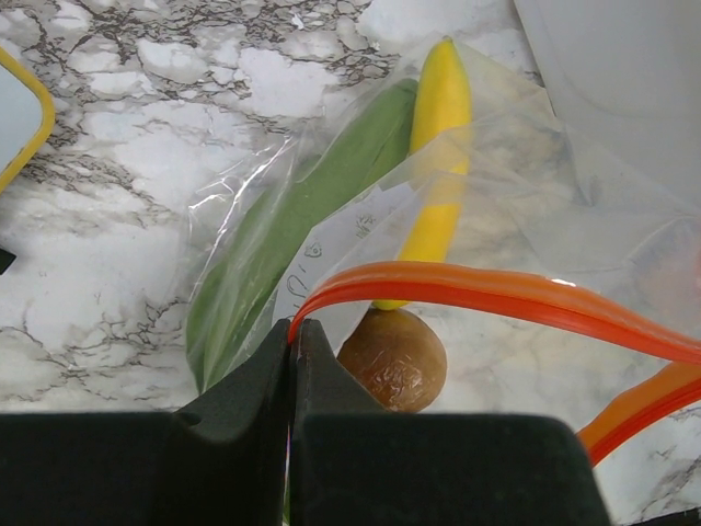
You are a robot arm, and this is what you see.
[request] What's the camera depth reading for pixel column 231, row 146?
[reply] approx. 29.0 cm
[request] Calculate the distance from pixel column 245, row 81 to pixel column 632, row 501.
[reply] approx. 48.0 cm
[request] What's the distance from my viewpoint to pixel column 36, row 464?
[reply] approx. 3.0 cm
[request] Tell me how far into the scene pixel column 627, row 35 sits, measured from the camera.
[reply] approx. 28.4 cm
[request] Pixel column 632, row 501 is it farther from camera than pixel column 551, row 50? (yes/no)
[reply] yes
